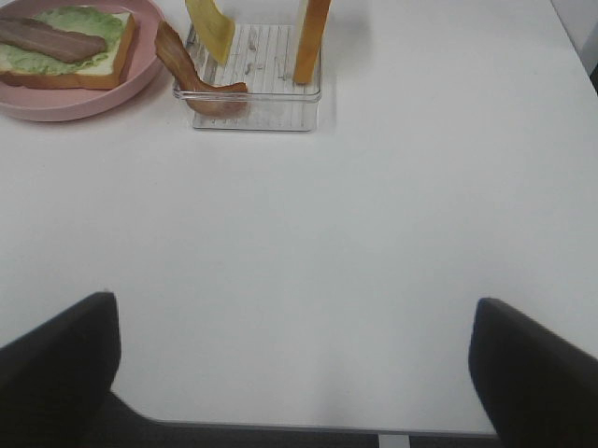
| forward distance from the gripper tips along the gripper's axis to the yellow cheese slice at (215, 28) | 17 inches |
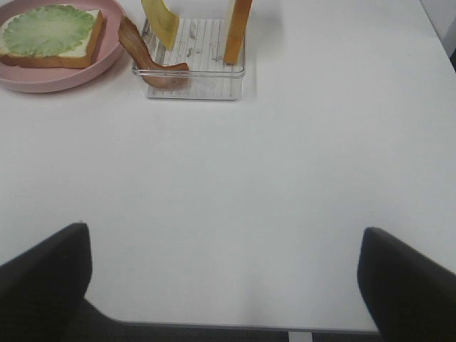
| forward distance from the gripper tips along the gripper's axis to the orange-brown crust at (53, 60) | 15 inches |
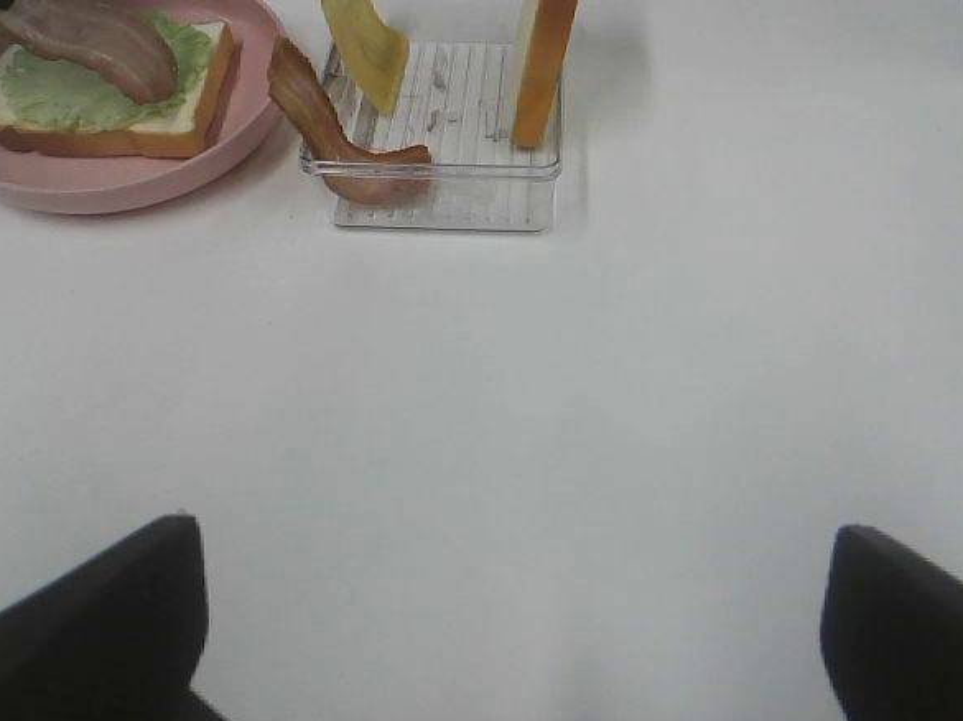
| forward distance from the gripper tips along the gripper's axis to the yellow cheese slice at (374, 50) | 17 inches |
